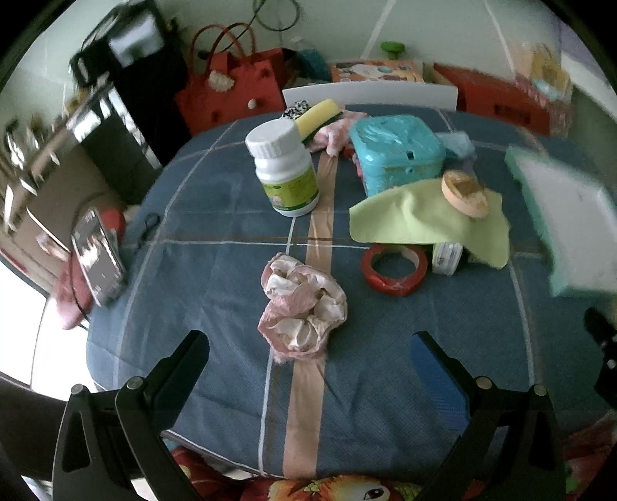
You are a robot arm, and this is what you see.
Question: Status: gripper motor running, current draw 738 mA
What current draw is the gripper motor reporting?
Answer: The gripper motor is reporting a current draw of 738 mA.

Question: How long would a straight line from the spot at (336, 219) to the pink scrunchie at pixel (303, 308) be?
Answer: I get 0.117 m.

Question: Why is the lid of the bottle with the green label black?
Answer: The lid of that bottle is white, not black.

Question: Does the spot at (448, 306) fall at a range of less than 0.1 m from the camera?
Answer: No

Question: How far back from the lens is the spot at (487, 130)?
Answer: 0.295 m, roughly.

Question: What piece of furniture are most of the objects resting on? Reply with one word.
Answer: Table

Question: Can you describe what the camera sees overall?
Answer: A table with a dark blue striped cover holds a crumpled pink fabric item, a white bottle with a green label, a roll of red tape, a green cloth and a teal container. A red handbag and other items sit toward the back, and the dark gripper fingers reach in from the bottom of the view.

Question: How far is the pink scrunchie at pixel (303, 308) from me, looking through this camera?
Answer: Maybe 0.173 m.

